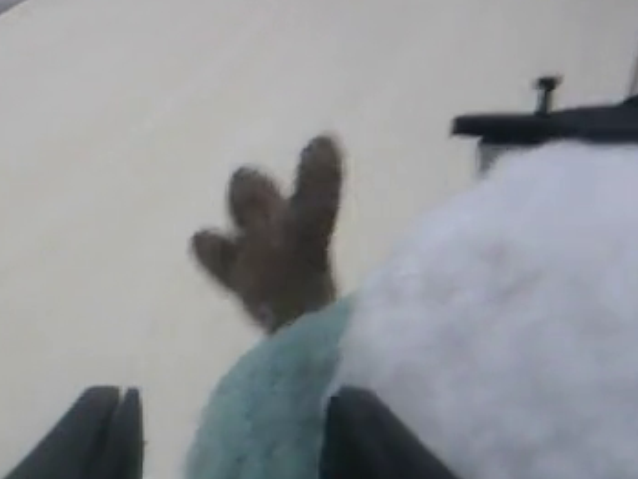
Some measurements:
Okay, how far behind the point at (53, 328) does the point at (218, 88) sit (inches)? Leave out the unit.
6.7
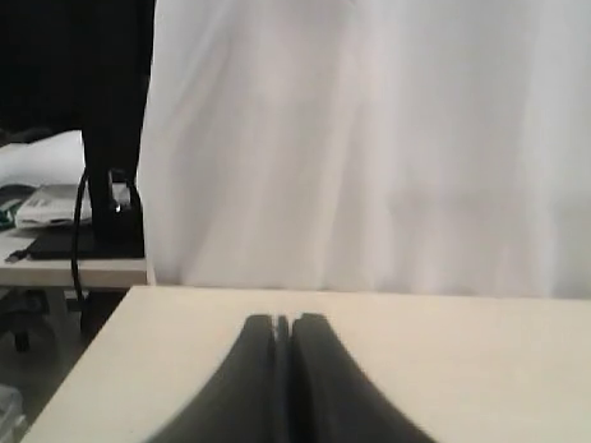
Okay, how far behind the point at (95, 439) does the point at (172, 206) sit (inches)? Leave out the unit.
5.0
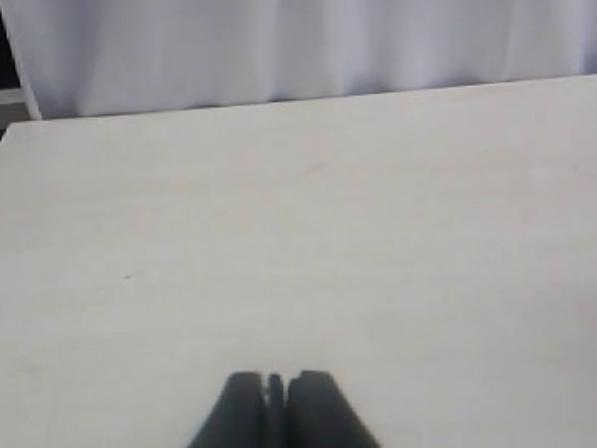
Okay, how far behind the point at (500, 375) does the point at (217, 299) sit (inches)? Leave out the unit.
2.2
